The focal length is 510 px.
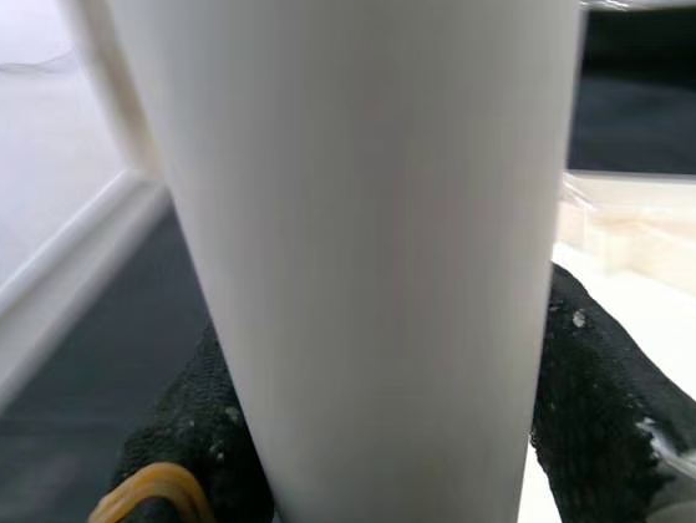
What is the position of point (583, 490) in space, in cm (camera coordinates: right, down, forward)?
(2.9, 2.8, 6.2)

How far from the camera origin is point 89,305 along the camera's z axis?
1.354ft

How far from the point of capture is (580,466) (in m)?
0.063

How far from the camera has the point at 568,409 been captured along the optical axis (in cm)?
6.5

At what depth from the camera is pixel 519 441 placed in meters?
0.065

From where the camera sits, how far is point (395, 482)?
0.058 metres

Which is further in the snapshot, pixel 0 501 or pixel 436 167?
pixel 0 501

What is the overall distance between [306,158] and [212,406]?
3.2 cm

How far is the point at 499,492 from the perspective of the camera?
66 mm

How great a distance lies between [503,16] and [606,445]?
5.0cm

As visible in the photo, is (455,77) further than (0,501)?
No

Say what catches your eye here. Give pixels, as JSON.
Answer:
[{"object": "leg", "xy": [366, 211]}]

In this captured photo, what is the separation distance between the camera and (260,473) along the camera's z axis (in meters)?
0.065

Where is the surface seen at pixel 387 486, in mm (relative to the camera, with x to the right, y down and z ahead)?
(5, 26, 59)

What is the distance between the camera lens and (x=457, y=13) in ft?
0.157

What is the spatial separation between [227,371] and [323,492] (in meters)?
0.019
